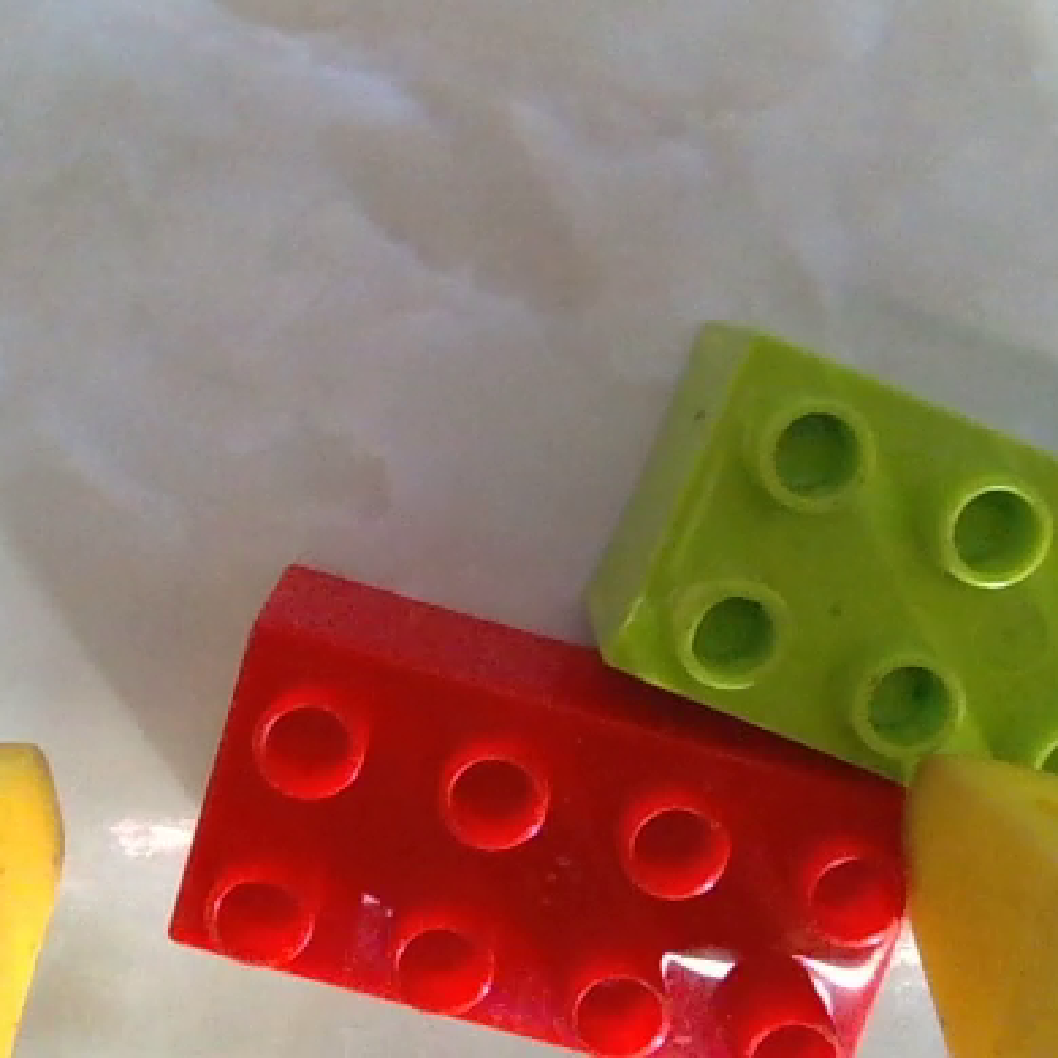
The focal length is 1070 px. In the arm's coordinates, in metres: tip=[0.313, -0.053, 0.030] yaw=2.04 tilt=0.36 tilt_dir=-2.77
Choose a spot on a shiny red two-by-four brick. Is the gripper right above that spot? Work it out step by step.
Shiny red two-by-four brick: pixel (557, 842)
Spot straight below the gripper: (479, 805)
Gap right in the picture ≈ 0.007 m
Gap up in the picture ≈ -0.002 m
Picture right, in the arm's axes = (cos(yaw), sin(yaw)) = (cos(2.04), sin(2.04)) = (-0.452, 0.892)
Picture up, in the arm's axes = (-sin(yaw), cos(yaw)) = (-0.892, -0.452)
Move = gap right * picture right + gap up * picture up = 0.007 * (-0.452, 0.892) + (-0.002) * (-0.892, -0.452) = (-0.001, 0.007) m
Target = tip + move = (0.313, -0.053) + (-0.001, 0.007) = (0.312, -0.046) m
Length of the move = sqrt((-0.001)^2 + 0.007^2) = 0.007 m
Lined up (within 0.02 m)? 0.007 < 0.02, so yes
